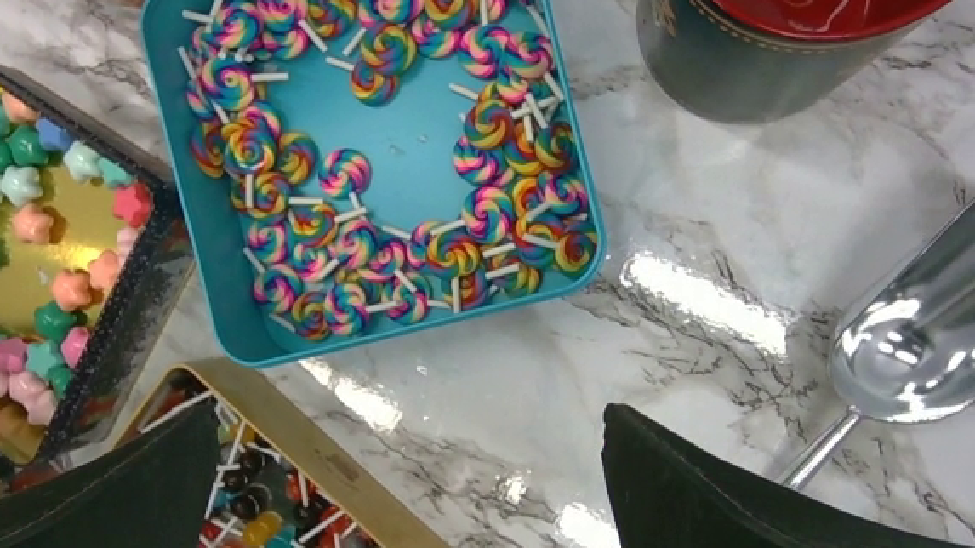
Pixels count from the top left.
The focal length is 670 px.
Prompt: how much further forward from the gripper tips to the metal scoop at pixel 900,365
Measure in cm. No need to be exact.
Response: 9 centimetres

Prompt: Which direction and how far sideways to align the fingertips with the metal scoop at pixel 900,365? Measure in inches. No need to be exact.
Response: 8 inches right

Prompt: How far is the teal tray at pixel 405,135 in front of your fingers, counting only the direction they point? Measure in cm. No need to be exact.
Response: 22 centimetres

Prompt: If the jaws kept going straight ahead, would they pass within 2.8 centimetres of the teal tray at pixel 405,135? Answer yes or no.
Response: no

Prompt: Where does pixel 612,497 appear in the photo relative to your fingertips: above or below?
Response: below

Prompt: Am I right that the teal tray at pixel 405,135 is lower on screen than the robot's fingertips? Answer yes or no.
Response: no

